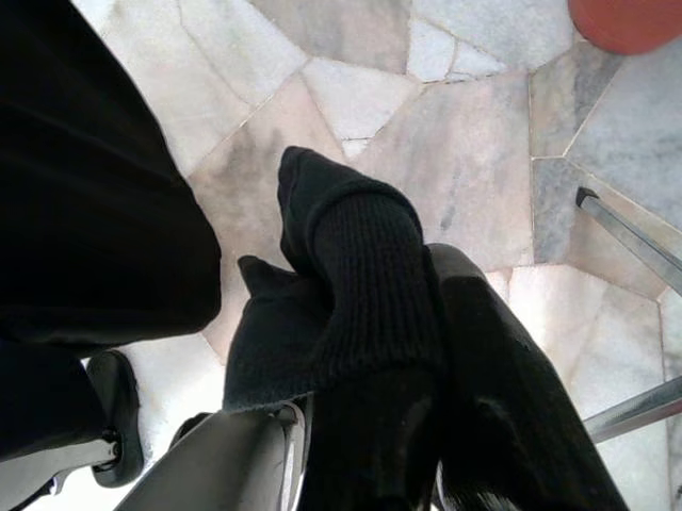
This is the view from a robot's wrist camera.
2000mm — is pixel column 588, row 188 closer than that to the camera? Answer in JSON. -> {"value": true}
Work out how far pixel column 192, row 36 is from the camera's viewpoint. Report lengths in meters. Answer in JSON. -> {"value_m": 0.705}
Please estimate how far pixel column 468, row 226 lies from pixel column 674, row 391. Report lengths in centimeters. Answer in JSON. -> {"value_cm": 33.7}
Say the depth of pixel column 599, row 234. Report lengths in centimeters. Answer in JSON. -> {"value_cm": 67.3}
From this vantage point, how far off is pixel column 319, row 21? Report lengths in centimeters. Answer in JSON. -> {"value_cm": 70.4}
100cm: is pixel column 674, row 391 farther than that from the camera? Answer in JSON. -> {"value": false}
